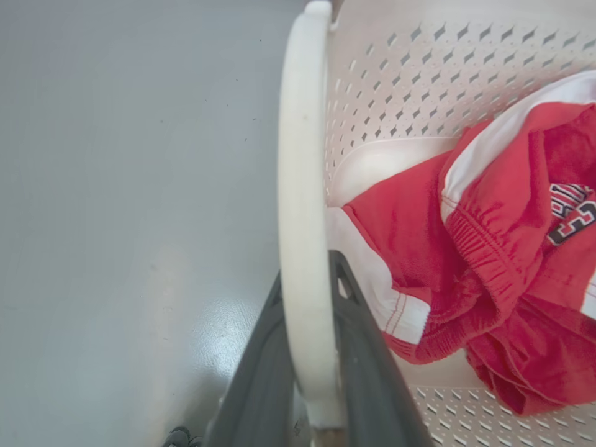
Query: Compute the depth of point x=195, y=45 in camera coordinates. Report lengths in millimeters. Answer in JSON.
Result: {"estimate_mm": 386}
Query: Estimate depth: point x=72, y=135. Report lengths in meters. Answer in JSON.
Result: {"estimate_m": 0.368}
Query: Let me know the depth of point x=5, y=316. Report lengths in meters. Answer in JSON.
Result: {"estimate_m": 0.342}
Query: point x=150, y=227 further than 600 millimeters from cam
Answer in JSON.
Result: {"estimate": false}
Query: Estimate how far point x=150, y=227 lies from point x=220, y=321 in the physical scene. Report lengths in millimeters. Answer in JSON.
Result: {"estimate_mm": 135}
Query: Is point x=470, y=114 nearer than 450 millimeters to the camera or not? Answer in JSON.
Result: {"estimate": true}
